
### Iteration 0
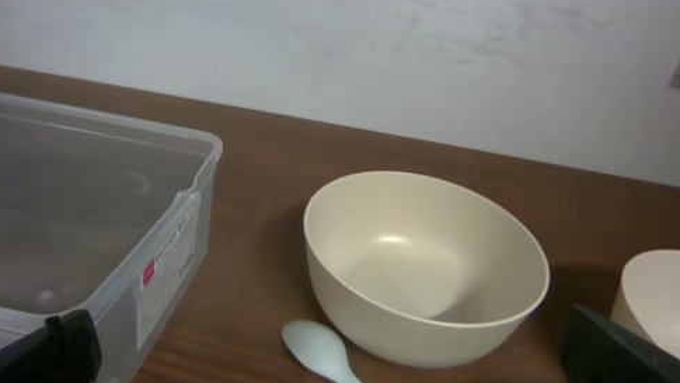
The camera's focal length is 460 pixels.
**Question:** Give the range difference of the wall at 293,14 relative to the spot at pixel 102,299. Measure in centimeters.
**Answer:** The gap is 37.7 centimeters.


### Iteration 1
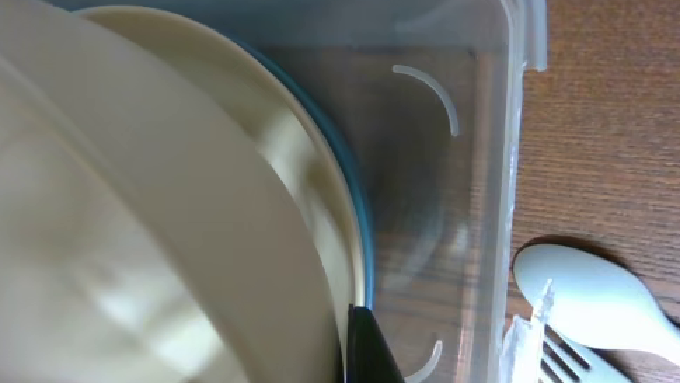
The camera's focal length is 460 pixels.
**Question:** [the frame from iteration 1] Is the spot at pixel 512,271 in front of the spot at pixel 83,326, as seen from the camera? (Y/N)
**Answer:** N


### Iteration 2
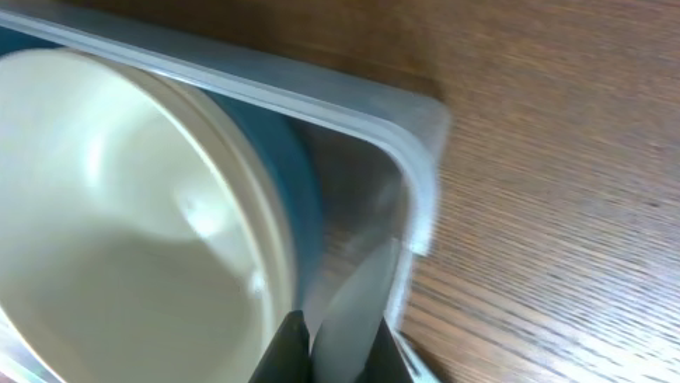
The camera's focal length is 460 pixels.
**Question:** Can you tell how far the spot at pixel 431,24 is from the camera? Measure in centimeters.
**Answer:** Roughly 19.4 centimeters.

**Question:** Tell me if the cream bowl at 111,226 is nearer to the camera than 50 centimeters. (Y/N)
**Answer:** Y

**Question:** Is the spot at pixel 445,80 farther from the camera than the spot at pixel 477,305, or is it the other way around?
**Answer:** The spot at pixel 477,305 is deeper.

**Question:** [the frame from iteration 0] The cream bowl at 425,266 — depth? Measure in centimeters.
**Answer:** The depth is 38.9 centimeters.

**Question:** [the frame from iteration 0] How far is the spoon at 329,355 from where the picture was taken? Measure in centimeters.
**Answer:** The spoon at 329,355 sits about 29.2 centimeters away.

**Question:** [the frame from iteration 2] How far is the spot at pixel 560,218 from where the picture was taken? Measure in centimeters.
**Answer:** Around 20.4 centimeters.

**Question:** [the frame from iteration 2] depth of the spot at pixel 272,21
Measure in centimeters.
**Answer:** About 22.0 centimeters from the camera.

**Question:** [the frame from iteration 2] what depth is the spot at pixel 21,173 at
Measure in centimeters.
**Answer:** Maybe 21.5 centimeters.

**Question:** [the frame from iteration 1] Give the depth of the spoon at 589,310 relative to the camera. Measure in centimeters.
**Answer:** It's roughly 18.6 centimeters from the lens.

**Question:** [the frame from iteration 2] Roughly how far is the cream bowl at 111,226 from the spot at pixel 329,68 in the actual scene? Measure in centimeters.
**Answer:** Around 15.5 centimeters.

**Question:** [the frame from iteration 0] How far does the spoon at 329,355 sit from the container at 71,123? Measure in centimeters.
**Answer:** My estimate is 25.2 centimeters.

